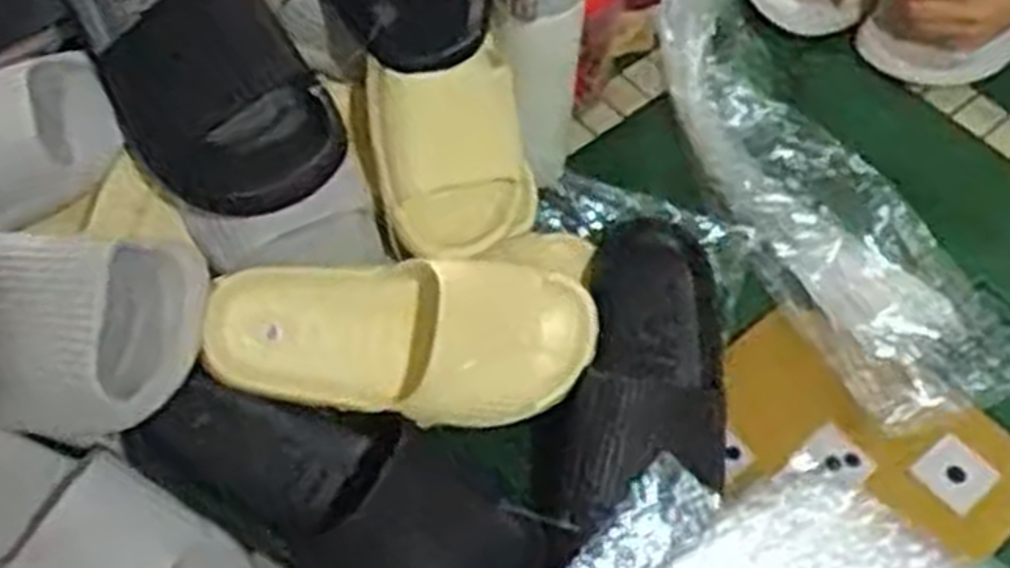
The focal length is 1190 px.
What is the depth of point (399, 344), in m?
0.714
